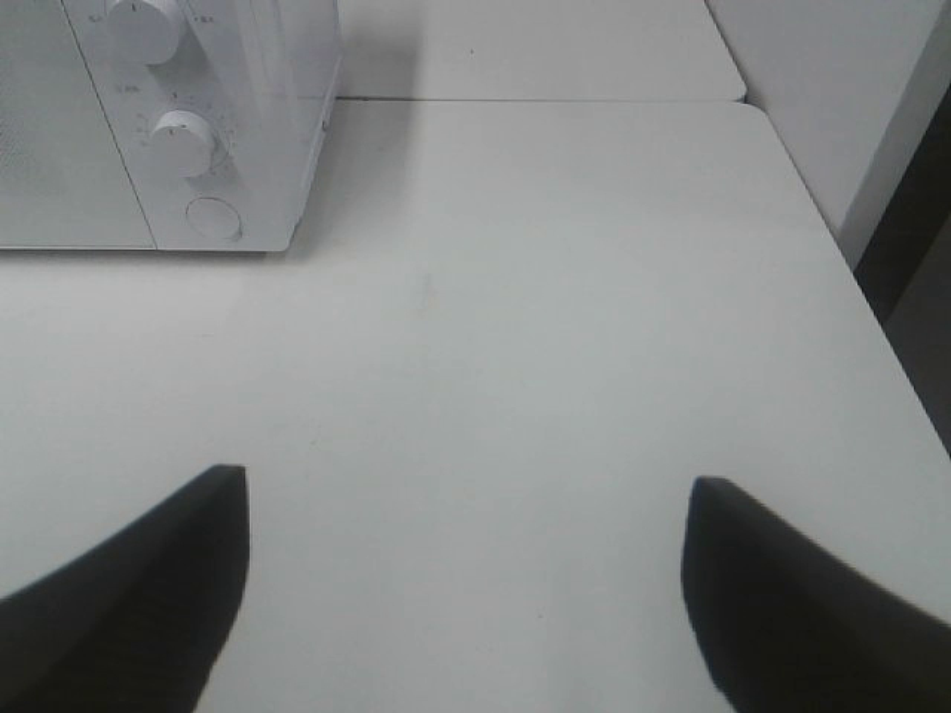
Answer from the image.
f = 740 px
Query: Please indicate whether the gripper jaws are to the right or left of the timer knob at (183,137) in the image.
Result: right
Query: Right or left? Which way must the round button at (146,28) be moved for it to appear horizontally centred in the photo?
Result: right
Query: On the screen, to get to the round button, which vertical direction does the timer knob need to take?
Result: up
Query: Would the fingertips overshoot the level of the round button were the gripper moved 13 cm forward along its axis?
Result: no
